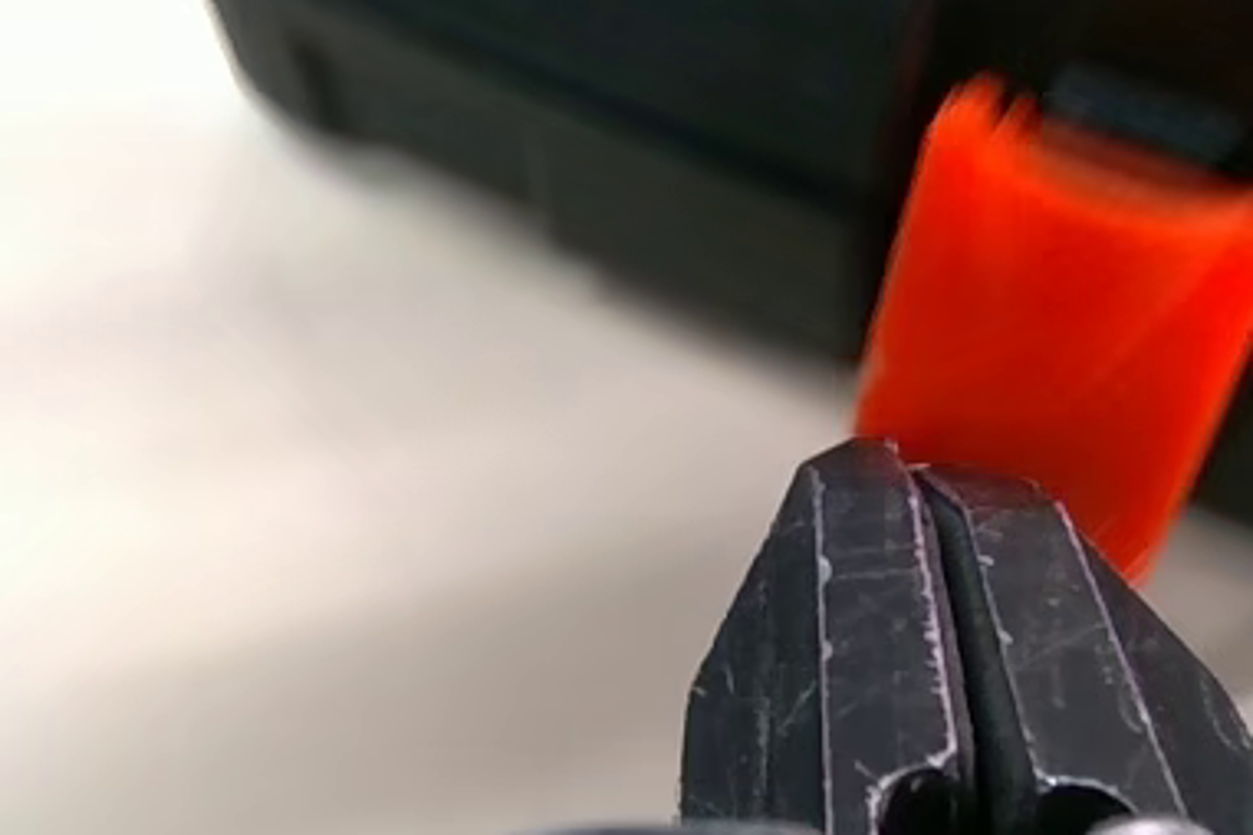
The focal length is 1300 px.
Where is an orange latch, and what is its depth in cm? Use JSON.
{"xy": [1080, 313], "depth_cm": 8.7}
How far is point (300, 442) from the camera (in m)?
0.130
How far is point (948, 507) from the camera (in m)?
0.087
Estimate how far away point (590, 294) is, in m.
0.146
